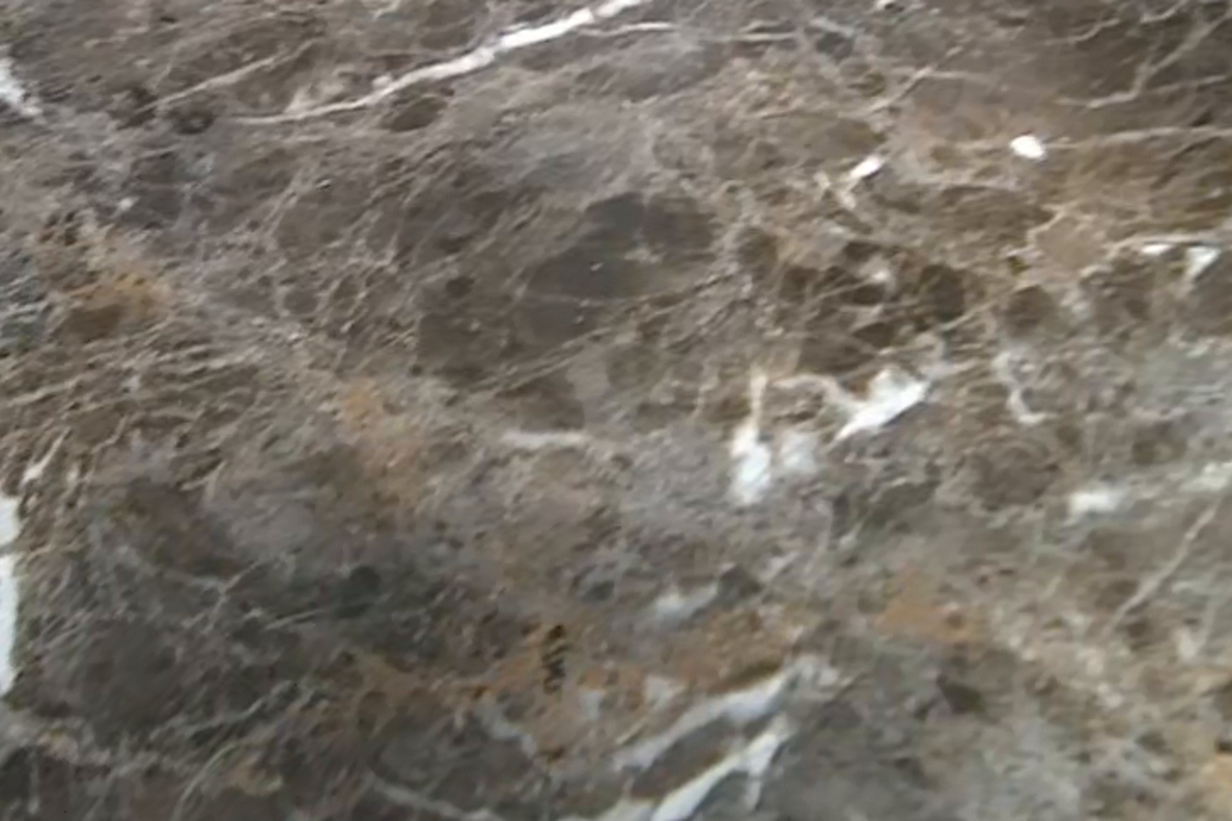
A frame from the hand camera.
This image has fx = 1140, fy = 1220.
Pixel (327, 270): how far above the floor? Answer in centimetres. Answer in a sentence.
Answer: Measured up from the floor, pixel (327, 270) is at 0 cm.
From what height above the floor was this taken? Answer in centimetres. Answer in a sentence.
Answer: The camera is 20 cm above the floor.
